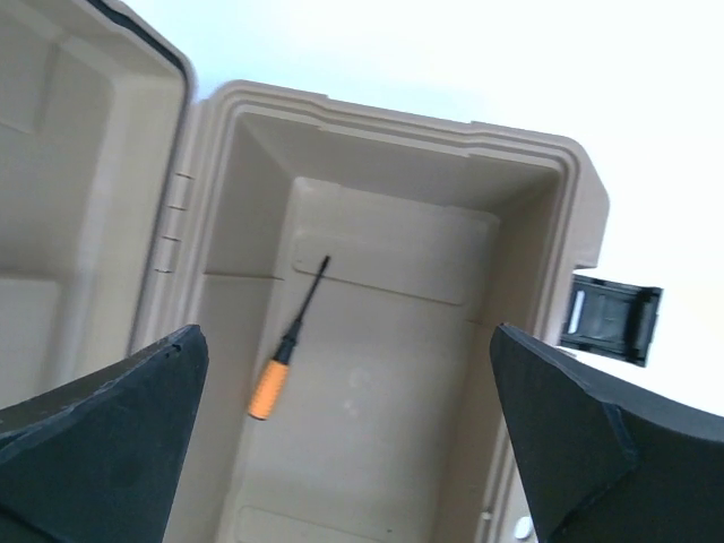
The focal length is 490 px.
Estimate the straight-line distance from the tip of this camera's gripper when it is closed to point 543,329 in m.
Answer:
0.174

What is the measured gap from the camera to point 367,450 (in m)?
0.450

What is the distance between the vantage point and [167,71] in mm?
274

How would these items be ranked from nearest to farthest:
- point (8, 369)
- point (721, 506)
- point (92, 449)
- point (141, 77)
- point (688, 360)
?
point (721, 506) → point (92, 449) → point (8, 369) → point (141, 77) → point (688, 360)

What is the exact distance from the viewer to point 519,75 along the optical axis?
0.455 meters

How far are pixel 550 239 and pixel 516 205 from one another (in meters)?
0.103

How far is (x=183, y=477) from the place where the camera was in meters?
0.335

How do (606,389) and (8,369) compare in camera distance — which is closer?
(606,389)

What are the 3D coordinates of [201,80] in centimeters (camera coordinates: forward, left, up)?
(48.0, 15.8, 18.8)

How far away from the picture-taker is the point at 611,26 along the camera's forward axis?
451mm

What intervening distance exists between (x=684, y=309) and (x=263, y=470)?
0.412m

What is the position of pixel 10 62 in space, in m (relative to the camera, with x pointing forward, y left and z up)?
(0.209, 0.153, 0.091)

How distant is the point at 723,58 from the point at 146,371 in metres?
0.545

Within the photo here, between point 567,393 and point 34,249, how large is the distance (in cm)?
24.8

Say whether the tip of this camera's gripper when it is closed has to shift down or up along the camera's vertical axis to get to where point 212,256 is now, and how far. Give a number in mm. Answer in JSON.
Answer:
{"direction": "up", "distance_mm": 29}

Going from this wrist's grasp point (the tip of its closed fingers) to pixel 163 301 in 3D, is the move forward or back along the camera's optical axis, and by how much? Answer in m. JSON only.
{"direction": "forward", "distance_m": 0.142}

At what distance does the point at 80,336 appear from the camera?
270mm

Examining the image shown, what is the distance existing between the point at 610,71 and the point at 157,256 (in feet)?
1.381

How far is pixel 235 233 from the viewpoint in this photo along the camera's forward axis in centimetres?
34.2

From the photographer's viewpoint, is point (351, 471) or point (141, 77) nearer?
point (141, 77)

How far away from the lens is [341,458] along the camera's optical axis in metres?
0.452

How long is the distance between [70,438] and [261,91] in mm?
261

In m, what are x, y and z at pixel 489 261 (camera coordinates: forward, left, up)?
(0.446, -0.115, 0.009)

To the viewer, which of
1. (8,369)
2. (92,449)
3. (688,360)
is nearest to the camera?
(92,449)

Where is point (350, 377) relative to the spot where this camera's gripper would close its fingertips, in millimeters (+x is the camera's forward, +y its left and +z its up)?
(305, 7, -79)

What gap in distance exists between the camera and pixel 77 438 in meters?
0.079

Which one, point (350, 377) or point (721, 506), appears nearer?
point (721, 506)
